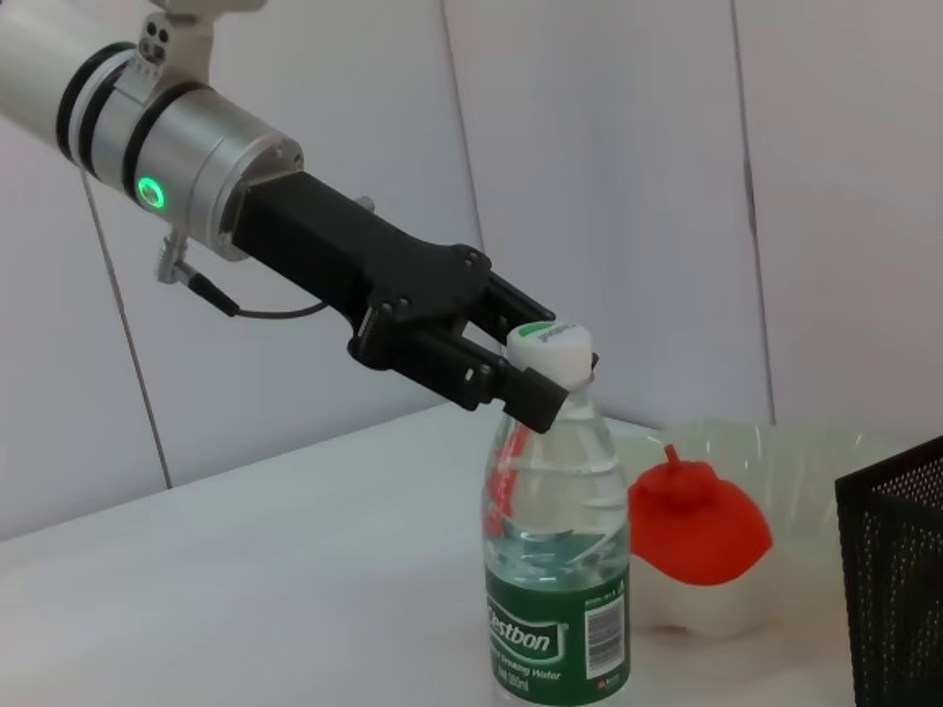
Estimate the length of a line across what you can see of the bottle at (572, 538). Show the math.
Actual span ≈ 5.8 cm
Opposite edges: (484, 539), (628, 538)
Apparent span = √((628 - 484)² + (539 - 538)²) = 144 px
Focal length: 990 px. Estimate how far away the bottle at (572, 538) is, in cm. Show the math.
Depth = focal length × actual span / apparent span = 990 × 5.8 / 144 = 39.9 cm
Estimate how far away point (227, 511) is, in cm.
81.1
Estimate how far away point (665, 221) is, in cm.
74.4
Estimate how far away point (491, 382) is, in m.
0.36
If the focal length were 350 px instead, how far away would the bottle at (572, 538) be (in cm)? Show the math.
Depth = focal length × actual span / apparent span = 350 × 5.8 / 144 = 14.1 cm
